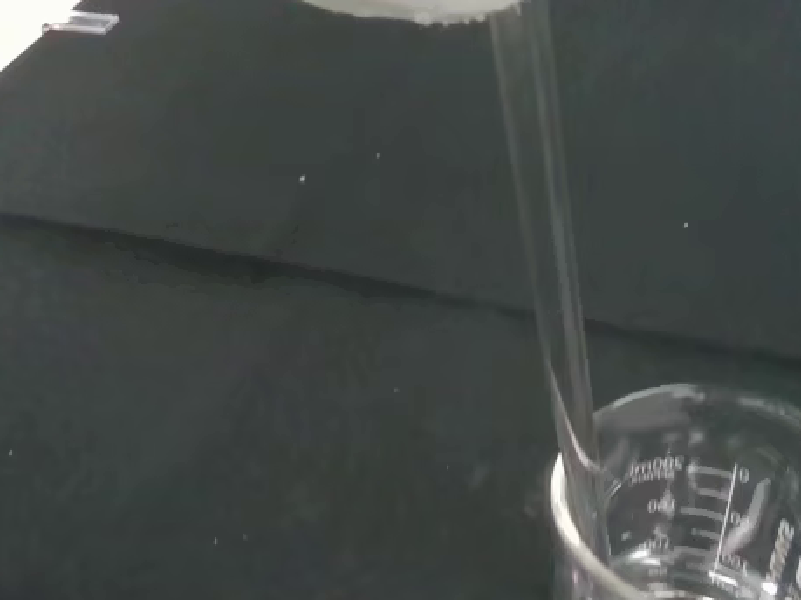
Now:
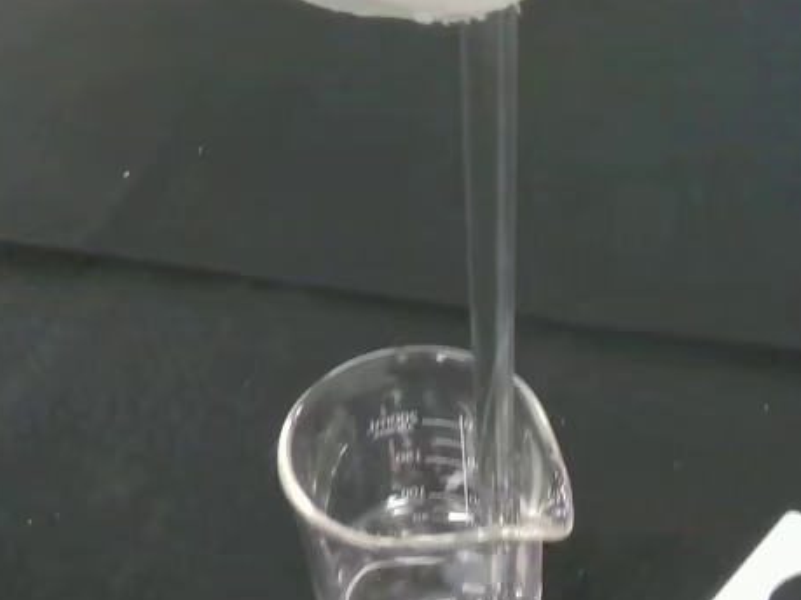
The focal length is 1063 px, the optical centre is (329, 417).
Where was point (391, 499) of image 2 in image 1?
[638, 549]
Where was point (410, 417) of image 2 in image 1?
[674, 463]
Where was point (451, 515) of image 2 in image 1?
[710, 575]
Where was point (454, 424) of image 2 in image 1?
[729, 475]
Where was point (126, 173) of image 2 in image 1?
[302, 178]
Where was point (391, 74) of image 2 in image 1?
[582, 83]
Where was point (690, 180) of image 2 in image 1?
out of view
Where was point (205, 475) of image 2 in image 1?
[398, 504]
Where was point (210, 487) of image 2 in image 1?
[405, 518]
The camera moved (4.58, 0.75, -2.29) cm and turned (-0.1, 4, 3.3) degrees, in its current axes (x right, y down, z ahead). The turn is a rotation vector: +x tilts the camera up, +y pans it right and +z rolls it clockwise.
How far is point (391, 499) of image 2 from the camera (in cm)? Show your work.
In image 1: (638, 549)
Lens distortion: small
Without the rotation = (638, 549) rotated by (0.1, -4, -3.3) degrees = (566, 529)
Disparity in x = 566 - 391 = 175 px
Pixels from centre = 566 - 329 = 237 px
Depth = (focal length × move right - pixels from centre × move ahead) / disparity = (1063 × 4.58 - 237 × (-2.29)) / 175 = (4868.54 - (-542.73)) / 175 = 5411.27 / 175 = 30.9 cm
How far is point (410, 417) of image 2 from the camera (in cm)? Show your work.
In image 1: (674, 463)
Lens distortion: small
Without the rotation = (674, 463) rotated by (0.1, -4, -3.3) degrees = (596, 443)
Disparity in x = 596 - 410 = 186 px
Pixels from centre = 596 - 329 = 267 px
Depth = (focal length × move right - pixels from centre × move ahead) / disparity = (1063 × 4.58 - 267 × (-2.29)) / 186 = (4868.54 - (-611.43)) / 186 = 5479.97 / 186 = 29.5 cm
